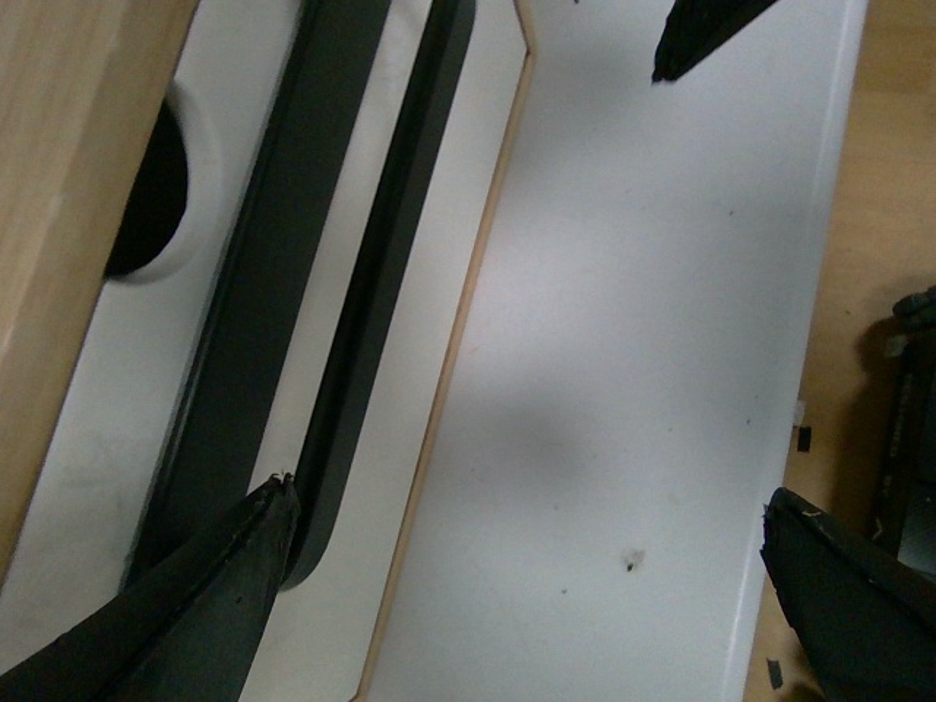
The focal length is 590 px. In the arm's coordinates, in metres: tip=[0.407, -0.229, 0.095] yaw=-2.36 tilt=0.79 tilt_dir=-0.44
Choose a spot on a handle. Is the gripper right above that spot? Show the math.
Handle: pixel (367, 293)
Going straight down, the gripper lands at: (605, 483)
Gap right in the image ≈ -0.050 m
Gap up in the image ≈ 0.050 m
Image right, in the arm's axes = (cos(yaw), sin(yaw)) = (cos(-2.36), sin(-2.36)) = (-0.710, -0.704)
Image up, in the arm's axes = (-sin(yaw), cos(yaw)) = (0.704, -0.710)
Move = gap right * image right + gap up * image up = -0.050 * (-0.710, -0.704) + 0.050 * (0.704, -0.710) = (0.071, 0.000) m
Target = tip + move = (0.407, -0.229) + (0.071, 0.000) = (0.478, -0.229) m
Length of the move = sqrt(0.071^2 + 0.000^2) = 0.071 m
Lined up (within 0.02 m)? 0.071 >= 0.02, so no
